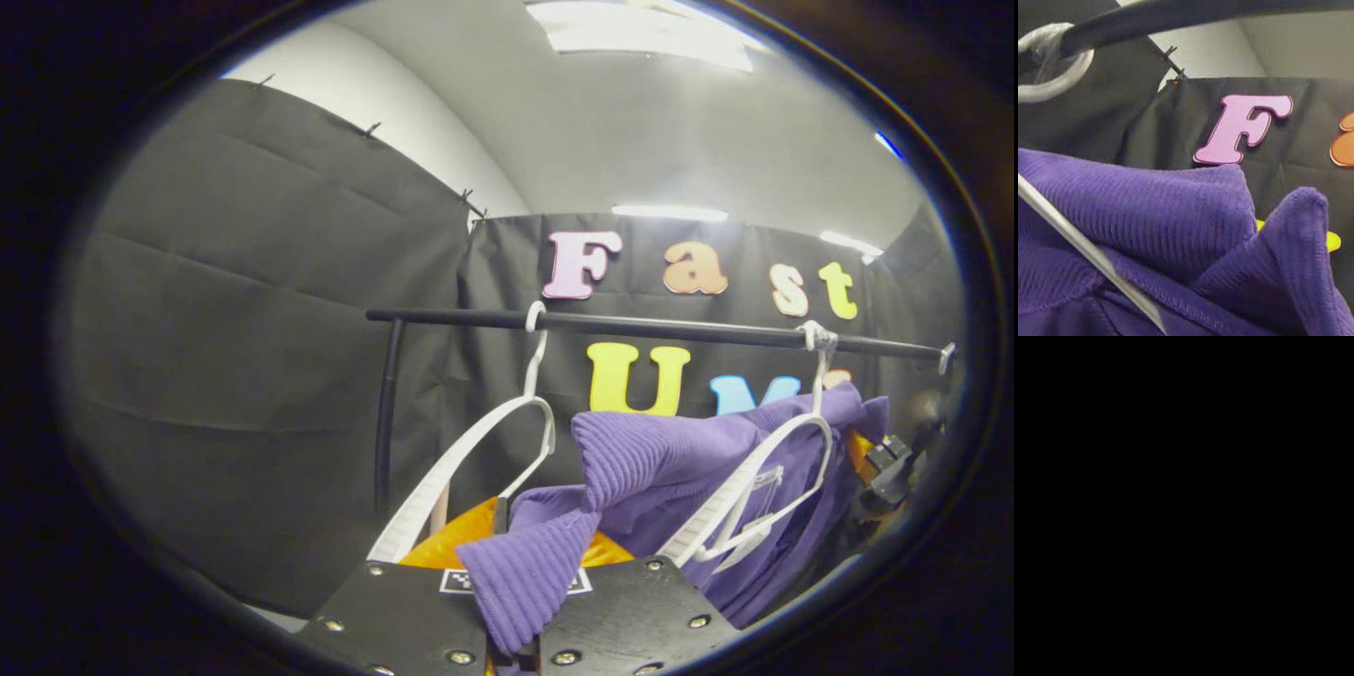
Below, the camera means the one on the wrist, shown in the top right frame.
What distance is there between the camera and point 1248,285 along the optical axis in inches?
5.03

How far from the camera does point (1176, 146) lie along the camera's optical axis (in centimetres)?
114.9

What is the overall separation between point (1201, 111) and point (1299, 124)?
1.256 feet

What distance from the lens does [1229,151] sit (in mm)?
1018

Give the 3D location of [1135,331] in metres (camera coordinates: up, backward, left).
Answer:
(-0.104, -0.177, 0.042)

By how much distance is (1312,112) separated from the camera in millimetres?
936

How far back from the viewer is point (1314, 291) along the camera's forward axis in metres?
0.10

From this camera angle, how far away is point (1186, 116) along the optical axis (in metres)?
1.21

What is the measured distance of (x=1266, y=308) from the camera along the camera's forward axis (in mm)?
131

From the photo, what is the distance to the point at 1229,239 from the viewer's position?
14.2 cm

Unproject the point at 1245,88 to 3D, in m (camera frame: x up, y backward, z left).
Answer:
(0.322, -1.150, -0.198)

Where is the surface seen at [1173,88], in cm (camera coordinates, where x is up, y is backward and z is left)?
(35.9, -134.5, 7.2)

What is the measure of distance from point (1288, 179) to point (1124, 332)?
0.74 metres

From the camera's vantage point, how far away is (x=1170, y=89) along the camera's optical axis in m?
1.35

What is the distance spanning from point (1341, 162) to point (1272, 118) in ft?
0.98
